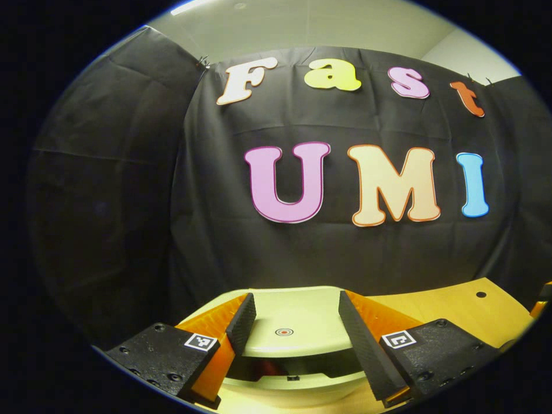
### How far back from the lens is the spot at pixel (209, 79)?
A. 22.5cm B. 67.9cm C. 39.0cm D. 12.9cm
B

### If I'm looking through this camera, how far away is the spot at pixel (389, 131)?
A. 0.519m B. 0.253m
A

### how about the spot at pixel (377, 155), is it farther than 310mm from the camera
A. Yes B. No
A

